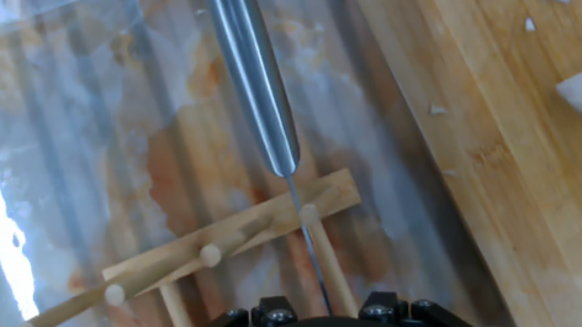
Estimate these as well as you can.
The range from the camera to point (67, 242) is thirty-six centimetres.
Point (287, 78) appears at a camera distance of thirty-three centimetres.
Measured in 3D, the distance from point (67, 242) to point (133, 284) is twelve centimetres.
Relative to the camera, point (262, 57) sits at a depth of twenty-four centimetres.
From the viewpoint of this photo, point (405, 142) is thirty-two centimetres away.
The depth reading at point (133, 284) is twenty-six centimetres.
